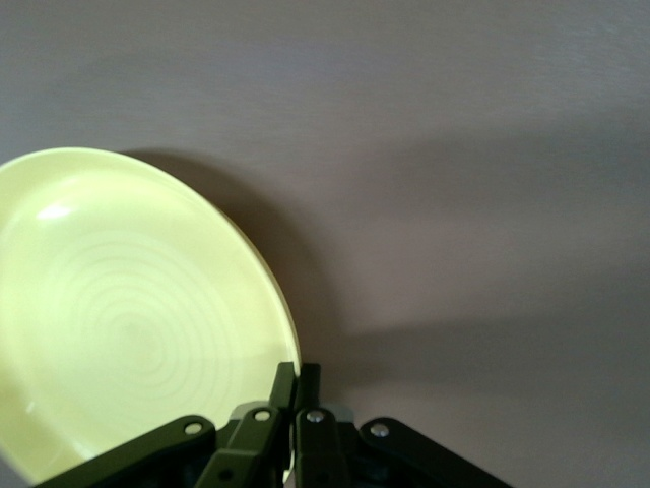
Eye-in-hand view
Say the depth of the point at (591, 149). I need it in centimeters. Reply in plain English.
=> The camera is separated from the point at (591, 149) by 13.9 centimeters.
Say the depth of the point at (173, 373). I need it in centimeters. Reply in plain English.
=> The camera is separated from the point at (173, 373) by 18.4 centimeters.
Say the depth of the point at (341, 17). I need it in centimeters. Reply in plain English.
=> The camera is separated from the point at (341, 17) by 14.2 centimeters.
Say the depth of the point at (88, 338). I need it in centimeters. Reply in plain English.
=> The camera is separated from the point at (88, 338) by 19.1 centimeters.
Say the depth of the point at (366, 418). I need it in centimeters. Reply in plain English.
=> The camera is separated from the point at (366, 418) by 17.8 centimeters.
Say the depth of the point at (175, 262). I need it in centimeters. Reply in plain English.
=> The camera is separated from the point at (175, 262) by 16.8 centimeters.
